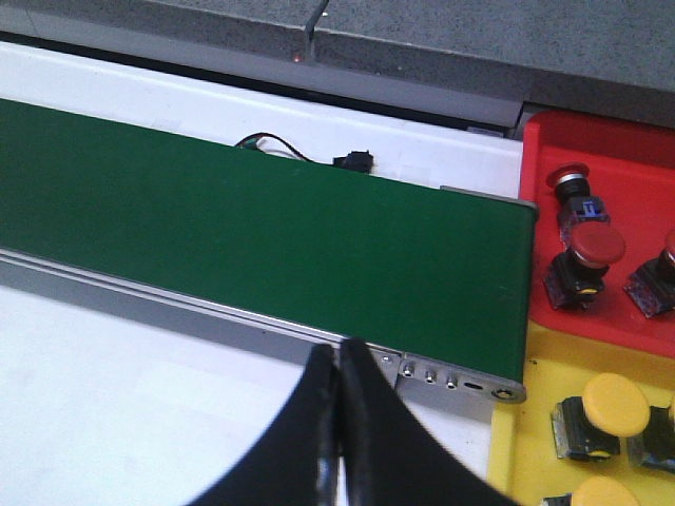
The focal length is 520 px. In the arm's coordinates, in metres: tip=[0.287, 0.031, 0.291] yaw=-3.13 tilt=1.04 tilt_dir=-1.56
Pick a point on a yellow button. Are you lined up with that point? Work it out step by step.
Yellow button: pixel (615, 405)
Going straight down, the gripper lands: below the image
Gap right in the image ~ 0.159 m
Gap up in the image ~ 0.071 m
Image right, in the arm's axes = (cos(yaw), sin(yaw)) = (cos(-3.13), sin(-3.13)) = (-1.000, -0.012)
Image up, in the arm's axes = (-sin(yaw), cos(yaw)) = (0.012, -1.000)
Move = gap right * image right + gap up * image up = 0.159 * (-1.000, -0.012) + 0.071 * (0.012, -1.000) = (-0.158, -0.073) m
Target = tip + move = (0.287, 0.031) + (-0.158, -0.073) = (0.129, -0.042) m
Length of the move = sqrt((-0.158)**2 + (-0.073)**2) = 0.174 m
Lined up (within 0.02 m)? 0.174 >= 0.02, so no
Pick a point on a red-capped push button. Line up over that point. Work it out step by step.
Red-capped push button: pixel (598, 245)
Going straight down, the gripper lands: below the image
Gap right in the image ~ 0.184 m
Gap up in the image ~ 0.188 m
Image right, in the arm's axes = (cos(yaw), sin(yaw)) = (cos(-3.13), sin(-3.13)) = (-1.000, -0.012)
Image up, in the arm's axes = (-sin(yaw), cos(yaw)) = (0.012, -1.000)
Move = gap right * image right + gap up * image up = 0.184 * (-1.000, -0.012) + 0.188 * (0.012, -1.000) = (-0.182, -0.190) m
Target = tip + move = (0.287, 0.031) + (-0.182, -0.190) = (0.105, -0.159) m
Length of the move = sqrt((-0.182)**2 + (-0.190)**2) = 0.263 m
Lined up to begin with (within 0.02 m)? 0.263 >= 0.02, so no
